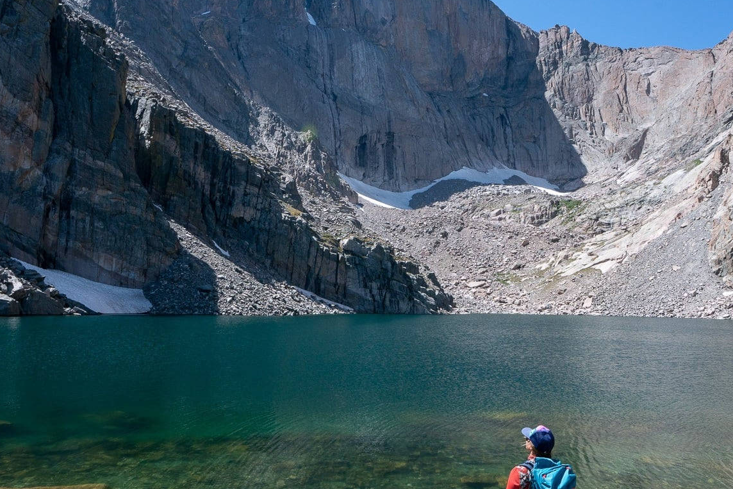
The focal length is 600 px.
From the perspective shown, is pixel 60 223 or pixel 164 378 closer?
pixel 164 378

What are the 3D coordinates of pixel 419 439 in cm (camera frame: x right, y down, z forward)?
(150, 555, 1654)

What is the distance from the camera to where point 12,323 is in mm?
43249

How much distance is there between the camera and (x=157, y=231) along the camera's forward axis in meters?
70.8

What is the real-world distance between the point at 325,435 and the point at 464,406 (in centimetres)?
660

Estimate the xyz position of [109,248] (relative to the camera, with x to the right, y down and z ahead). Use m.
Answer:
(-28.07, 0.65, 66.32)

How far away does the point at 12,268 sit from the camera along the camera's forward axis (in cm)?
5482

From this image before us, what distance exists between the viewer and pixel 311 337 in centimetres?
4603

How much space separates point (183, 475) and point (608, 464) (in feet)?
33.0

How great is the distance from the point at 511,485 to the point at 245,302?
65289 millimetres

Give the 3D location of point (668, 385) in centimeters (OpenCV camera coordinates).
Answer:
(1342, 629, 2576)

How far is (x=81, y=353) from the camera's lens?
3160cm

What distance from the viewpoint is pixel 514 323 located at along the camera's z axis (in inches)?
2680

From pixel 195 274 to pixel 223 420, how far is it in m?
53.8

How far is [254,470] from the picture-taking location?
1340 cm

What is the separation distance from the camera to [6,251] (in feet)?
187

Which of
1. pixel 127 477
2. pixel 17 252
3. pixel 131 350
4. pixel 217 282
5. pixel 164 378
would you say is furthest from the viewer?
pixel 217 282

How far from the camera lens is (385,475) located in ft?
43.7

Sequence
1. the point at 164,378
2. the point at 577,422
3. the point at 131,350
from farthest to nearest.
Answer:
the point at 131,350
the point at 164,378
the point at 577,422

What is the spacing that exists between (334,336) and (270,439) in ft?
102

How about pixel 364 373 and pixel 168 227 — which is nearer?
pixel 364 373

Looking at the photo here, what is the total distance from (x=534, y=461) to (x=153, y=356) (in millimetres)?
29438

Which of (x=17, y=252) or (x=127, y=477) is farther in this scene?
(x=17, y=252)
